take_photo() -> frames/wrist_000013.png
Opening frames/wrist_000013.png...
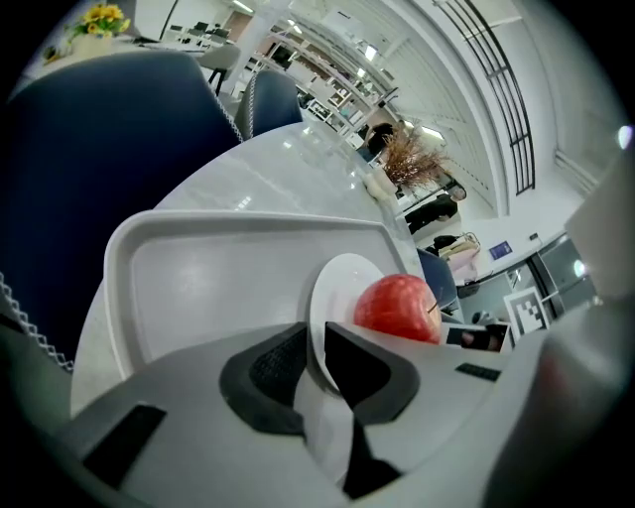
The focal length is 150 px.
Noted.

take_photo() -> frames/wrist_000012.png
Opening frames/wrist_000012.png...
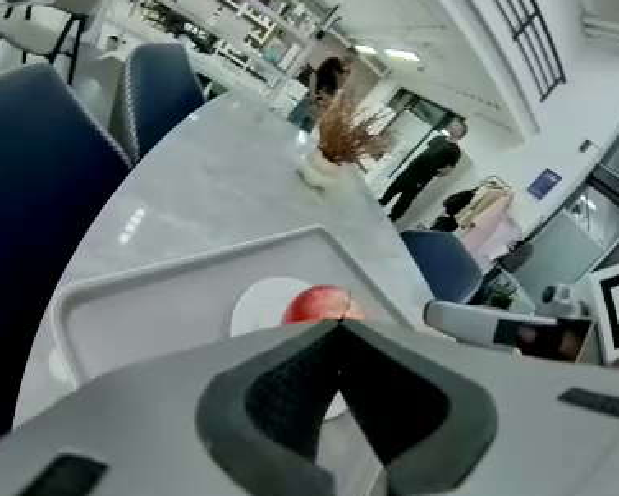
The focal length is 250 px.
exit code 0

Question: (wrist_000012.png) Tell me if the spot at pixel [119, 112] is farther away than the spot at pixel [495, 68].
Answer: no

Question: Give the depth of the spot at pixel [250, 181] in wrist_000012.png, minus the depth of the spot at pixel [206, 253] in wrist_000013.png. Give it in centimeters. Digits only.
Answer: 35.7

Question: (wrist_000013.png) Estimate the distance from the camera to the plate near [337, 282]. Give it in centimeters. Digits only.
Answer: 15.6

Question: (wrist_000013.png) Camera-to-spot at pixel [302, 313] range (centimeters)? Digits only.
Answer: 12.4

